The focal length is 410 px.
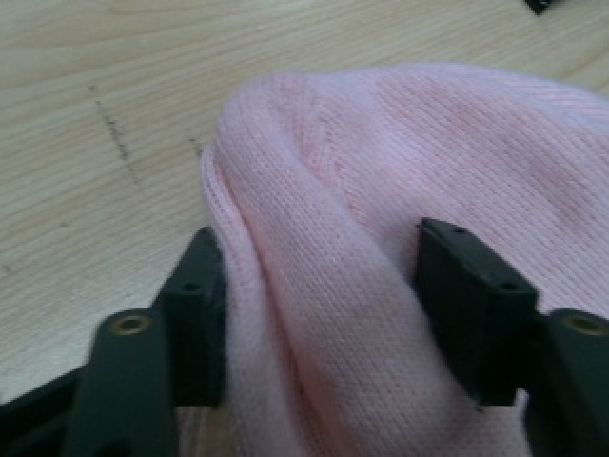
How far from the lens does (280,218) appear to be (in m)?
0.091

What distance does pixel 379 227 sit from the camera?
0.341 ft

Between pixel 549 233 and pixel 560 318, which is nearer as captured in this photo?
pixel 560 318

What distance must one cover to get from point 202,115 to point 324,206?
0.063 m

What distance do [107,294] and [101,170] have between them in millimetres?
38

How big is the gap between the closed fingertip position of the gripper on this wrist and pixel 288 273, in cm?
2.7

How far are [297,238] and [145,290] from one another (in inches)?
2.02

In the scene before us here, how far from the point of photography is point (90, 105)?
0.416 ft

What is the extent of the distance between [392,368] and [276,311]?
27 mm

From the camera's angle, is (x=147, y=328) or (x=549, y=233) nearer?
(x=147, y=328)

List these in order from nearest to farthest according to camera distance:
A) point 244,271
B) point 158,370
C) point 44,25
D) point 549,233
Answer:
point 158,370
point 244,271
point 549,233
point 44,25

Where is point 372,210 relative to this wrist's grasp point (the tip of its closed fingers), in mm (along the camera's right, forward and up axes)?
(12, -8, 11)

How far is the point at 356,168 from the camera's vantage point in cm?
10.6

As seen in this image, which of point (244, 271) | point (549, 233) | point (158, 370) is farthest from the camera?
point (549, 233)

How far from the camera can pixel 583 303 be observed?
103mm

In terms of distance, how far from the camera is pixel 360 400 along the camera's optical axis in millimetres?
82

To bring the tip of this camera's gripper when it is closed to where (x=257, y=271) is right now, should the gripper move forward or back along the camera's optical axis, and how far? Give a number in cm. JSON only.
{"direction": "back", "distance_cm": 2.3}

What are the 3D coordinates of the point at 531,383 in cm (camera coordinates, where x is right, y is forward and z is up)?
(3.8, 7.1, -2.6)

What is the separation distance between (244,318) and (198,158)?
0.061 m

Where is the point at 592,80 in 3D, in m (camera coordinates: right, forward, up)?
(0.107, 0.158, 0.055)

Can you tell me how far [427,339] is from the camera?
0.085m

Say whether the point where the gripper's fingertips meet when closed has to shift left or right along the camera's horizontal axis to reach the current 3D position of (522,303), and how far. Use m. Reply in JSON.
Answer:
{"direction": "right", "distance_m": 0.032}

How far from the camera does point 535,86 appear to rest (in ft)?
0.404

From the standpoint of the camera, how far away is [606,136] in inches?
4.55

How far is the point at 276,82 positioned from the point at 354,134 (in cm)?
2.4

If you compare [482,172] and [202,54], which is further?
[202,54]

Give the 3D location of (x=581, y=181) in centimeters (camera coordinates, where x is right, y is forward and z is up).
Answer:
(7.3, 11.2, 1.2)
